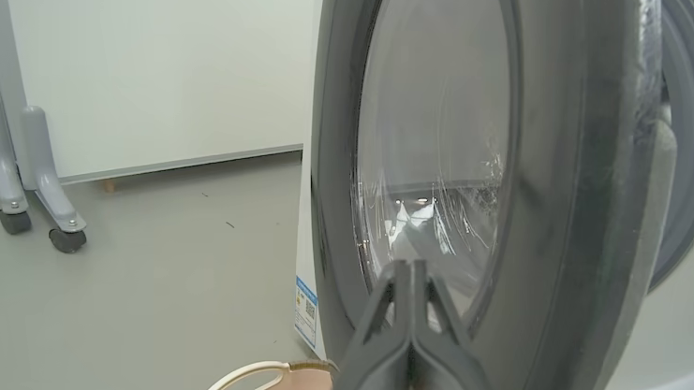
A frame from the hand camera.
- Is it the grey gasket at (x=693, y=131) or the spot at (x=124, y=71) that's closer to the camera?
- the grey gasket at (x=693, y=131)
- Estimate the real-world distance between the spot at (x=124, y=71) and the spot at (x=214, y=104).
- about 7.6 inches
- Given the wheeled metal frame leg at (x=49, y=188) and the spot at (x=172, y=368), return the one closer to the camera.
- the spot at (x=172, y=368)
- Is the camera closer to the spot at (x=616, y=93) than to the spot at (x=214, y=104)? Answer yes or no.
- yes
- How far does the spot at (x=547, y=101) lie from the point of view of this shot?
- about 5.5 inches
- Is the spot at (x=168, y=151) out past 20 inches from the camera? Answer yes or no.
- yes
- What's the z-distance of the spot at (x=552, y=377) from the camera?
- about 5.2 inches
